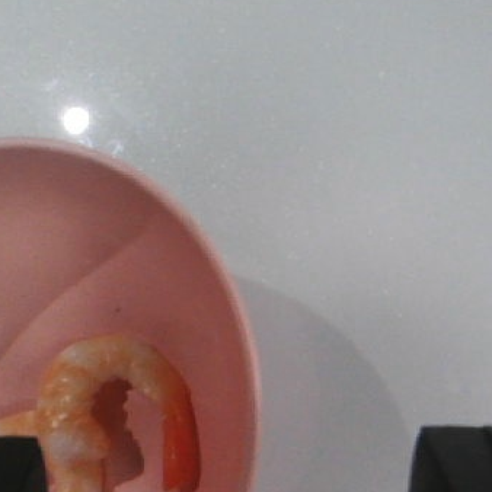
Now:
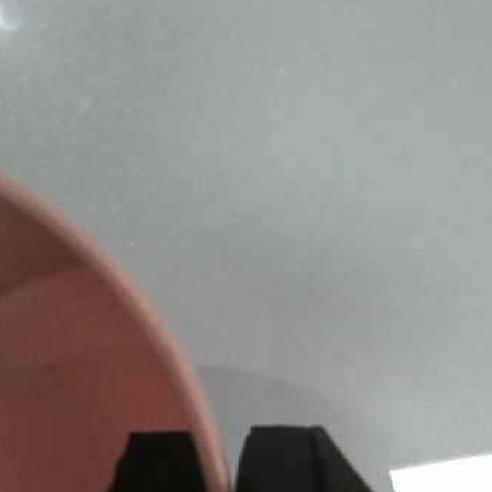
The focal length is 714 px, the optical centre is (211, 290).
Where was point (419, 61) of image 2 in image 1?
[434, 89]
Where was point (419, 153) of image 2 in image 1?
[440, 176]
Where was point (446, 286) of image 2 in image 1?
[475, 306]
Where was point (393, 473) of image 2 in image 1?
out of view
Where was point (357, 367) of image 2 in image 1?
[387, 393]
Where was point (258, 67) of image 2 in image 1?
[277, 106]
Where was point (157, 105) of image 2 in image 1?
[183, 148]
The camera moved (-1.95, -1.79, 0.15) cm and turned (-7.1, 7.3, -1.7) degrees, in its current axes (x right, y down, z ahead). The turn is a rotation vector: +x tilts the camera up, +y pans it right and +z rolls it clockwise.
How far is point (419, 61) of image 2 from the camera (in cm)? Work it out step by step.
Match in image 1: (434, 89)
Lens distortion: small
Without the rotation = (434, 89) rotated by (7.1, -7.3, 1.7) degrees = (352, 3)
Disparity in x = 352 - 419 = -67 px
Pixels from centre = 352 - 211 = 141 px
Depth = (focal length × move right - pixels from centre × move ahead) / disparity = (714 × (-1.95) - 141 × 0.15) / (-67) = (-1392.3 - 21.15) / (-67) = -1413.45 / (-67) = 21.1 cm
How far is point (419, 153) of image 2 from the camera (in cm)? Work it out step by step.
Match in image 1: (440, 176)
Lens distortion: small
Without the rotation = (440, 176) rotated by (7.1, -7.3, 1.7) degrees = (352, 94)
Disparity in x = 352 - 419 = -67 px
Pixels from centre = 352 - 211 = 141 px
Depth = (focal length × move right - pixels from centre × move ahead) / disparity = (714 × (-1.95) - 141 × 0.15) / (-67) = (-1392.3 - 21.15) / (-67) = -1413.45 / (-67) = 21.1 cm
